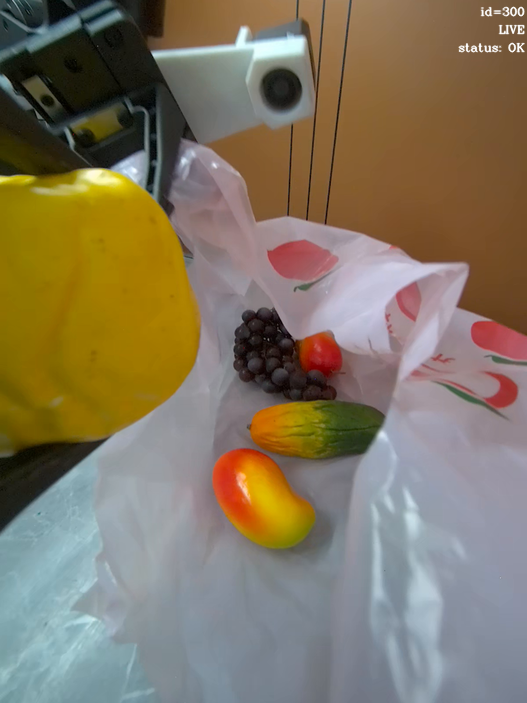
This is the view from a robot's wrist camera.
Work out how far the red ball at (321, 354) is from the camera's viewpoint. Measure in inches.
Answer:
13.3 inches.
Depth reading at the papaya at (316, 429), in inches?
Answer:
10.9 inches.
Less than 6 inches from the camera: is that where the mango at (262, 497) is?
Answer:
No.
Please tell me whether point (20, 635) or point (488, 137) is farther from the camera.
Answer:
Point (488, 137).
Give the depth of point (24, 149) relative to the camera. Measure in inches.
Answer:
2.7 inches.
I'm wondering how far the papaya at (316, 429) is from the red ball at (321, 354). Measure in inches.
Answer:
3.6 inches.
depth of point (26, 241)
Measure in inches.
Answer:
2.3 inches.
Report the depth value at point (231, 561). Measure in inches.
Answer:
9.2 inches.
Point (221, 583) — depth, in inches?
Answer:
8.8 inches.
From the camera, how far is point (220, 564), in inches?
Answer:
9.2 inches.
